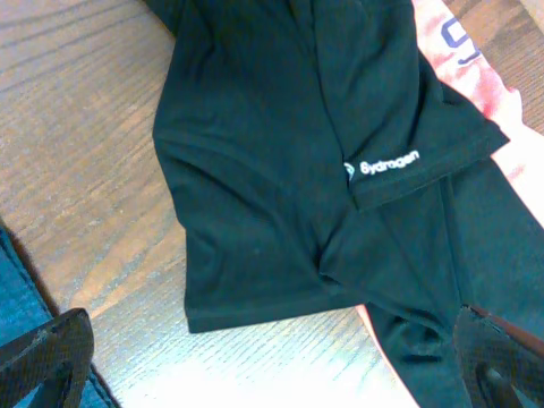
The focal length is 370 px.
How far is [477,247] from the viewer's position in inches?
12.46

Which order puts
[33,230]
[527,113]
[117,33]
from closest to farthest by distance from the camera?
[33,230] < [117,33] < [527,113]

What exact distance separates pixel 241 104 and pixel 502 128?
228mm

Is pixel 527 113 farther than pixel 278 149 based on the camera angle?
Yes

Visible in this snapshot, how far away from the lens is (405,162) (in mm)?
304

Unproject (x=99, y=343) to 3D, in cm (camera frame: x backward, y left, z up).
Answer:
(-28.9, 13.7, -11.1)

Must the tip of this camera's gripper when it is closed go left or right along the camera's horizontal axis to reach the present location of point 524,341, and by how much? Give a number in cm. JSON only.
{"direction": "right", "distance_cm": 4.9}

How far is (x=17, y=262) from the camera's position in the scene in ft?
0.939

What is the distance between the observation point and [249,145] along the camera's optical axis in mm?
306

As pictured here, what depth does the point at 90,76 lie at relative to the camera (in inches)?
12.14

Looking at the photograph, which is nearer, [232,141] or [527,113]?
[232,141]

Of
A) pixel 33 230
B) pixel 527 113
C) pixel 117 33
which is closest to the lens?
pixel 33 230

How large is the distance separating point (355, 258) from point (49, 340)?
248 mm

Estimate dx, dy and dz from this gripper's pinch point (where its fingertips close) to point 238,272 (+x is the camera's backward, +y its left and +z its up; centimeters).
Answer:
(-20.3, 2.6, -2.1)

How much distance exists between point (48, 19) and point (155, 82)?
0.345ft

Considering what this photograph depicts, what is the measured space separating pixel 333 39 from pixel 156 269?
0.791 ft

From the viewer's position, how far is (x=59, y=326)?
3.39 inches

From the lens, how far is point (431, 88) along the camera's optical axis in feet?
1.030

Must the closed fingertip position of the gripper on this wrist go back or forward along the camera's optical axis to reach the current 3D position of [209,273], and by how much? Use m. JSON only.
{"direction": "forward", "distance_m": 0.202}

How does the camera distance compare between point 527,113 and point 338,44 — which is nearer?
point 338,44

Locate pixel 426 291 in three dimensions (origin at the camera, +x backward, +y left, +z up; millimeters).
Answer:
(-299, -126, -72)

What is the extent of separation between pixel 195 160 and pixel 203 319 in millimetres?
129

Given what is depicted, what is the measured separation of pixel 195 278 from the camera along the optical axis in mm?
296

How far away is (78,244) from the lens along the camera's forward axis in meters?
0.295

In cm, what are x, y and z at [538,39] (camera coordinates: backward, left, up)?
(-36.0, -26.3, 16.3)

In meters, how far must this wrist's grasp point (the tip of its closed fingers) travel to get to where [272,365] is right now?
0.229

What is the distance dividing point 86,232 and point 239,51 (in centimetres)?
19.6
